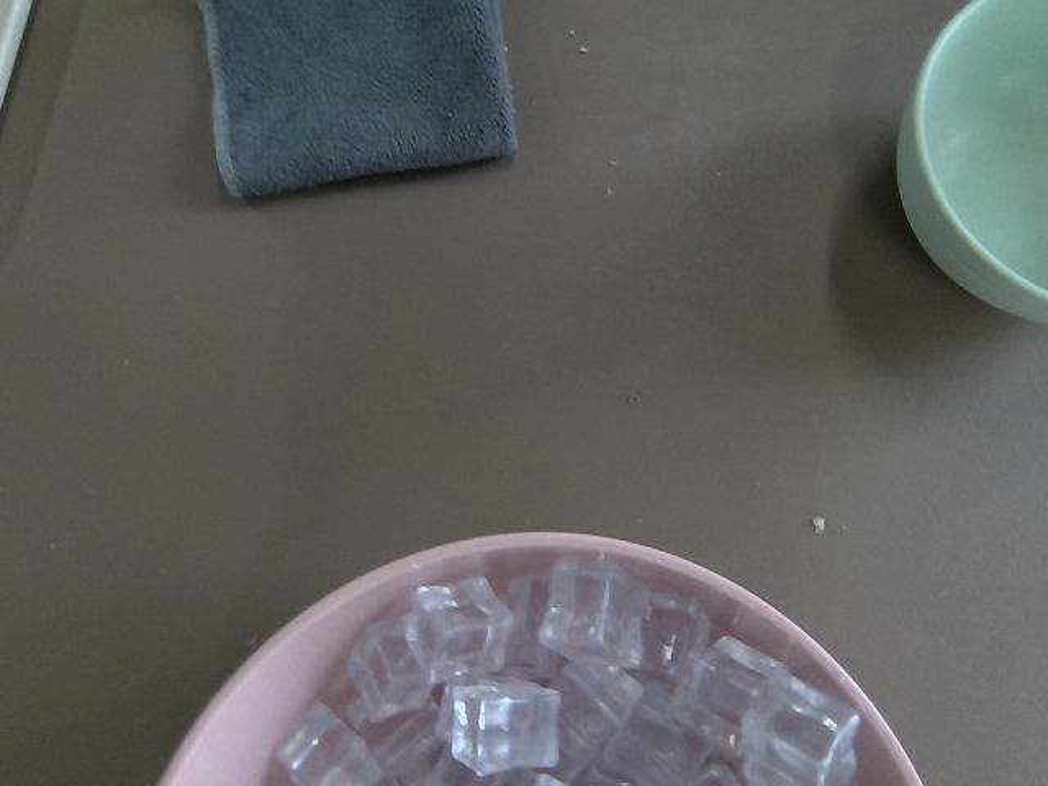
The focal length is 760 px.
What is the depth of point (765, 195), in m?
0.32
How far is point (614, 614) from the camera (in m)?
0.20
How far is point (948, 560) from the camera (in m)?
0.28
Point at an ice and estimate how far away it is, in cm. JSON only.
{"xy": [598, 605], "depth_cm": 20.2}
